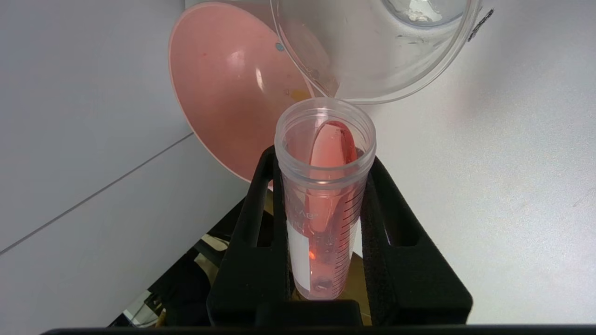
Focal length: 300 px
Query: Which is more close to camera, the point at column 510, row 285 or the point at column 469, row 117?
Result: the point at column 469, row 117
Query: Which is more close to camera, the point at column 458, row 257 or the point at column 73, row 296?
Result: the point at column 458, row 257
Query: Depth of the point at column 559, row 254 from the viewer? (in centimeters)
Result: 23 cm
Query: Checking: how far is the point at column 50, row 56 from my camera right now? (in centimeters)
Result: 23 cm
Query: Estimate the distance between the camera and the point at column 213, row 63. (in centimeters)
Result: 27 cm
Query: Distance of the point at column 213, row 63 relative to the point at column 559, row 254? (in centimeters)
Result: 32 cm
